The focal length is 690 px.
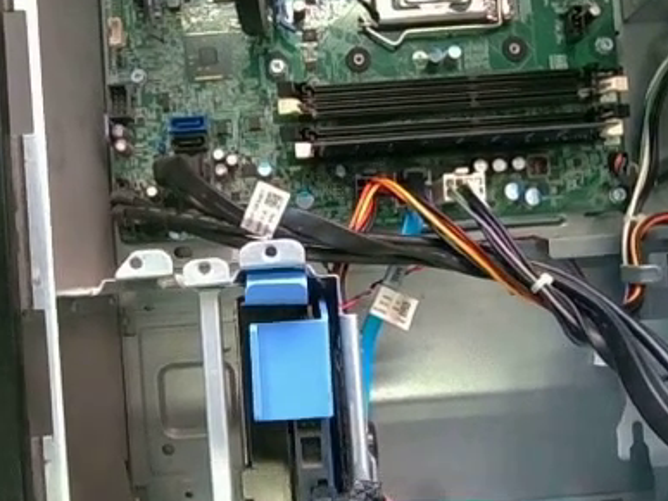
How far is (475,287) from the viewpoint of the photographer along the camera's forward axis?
345 mm

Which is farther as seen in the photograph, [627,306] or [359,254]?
[627,306]

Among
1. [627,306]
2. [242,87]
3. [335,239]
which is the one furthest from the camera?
[242,87]

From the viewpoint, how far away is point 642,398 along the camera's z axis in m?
0.231

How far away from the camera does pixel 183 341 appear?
1.085ft

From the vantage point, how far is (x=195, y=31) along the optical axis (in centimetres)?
32.3

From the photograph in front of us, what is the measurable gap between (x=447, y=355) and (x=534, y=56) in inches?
5.93

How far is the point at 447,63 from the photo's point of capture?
329 mm

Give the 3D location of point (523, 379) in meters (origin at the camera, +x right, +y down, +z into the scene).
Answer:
(0.095, 0.064, 0.344)

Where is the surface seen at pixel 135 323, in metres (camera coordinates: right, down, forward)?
(-0.097, 0.036, 0.329)

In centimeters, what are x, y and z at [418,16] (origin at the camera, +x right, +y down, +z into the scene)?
(4.0, -11.0, 32.6)

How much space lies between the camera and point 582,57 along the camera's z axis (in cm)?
33.4

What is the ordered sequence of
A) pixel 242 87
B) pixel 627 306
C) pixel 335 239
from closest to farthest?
1. pixel 335 239
2. pixel 627 306
3. pixel 242 87

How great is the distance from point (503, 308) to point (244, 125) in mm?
156

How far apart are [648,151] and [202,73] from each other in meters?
0.214

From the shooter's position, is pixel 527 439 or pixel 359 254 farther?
pixel 527 439

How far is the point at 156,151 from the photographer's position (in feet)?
1.045

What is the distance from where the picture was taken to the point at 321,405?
0.182 m

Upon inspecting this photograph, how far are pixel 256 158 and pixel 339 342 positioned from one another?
150 mm

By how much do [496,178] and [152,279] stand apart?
19.5 centimetres

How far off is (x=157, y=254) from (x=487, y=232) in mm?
148

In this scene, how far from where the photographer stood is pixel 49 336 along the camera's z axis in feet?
0.550

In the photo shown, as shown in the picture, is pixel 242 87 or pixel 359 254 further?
pixel 242 87
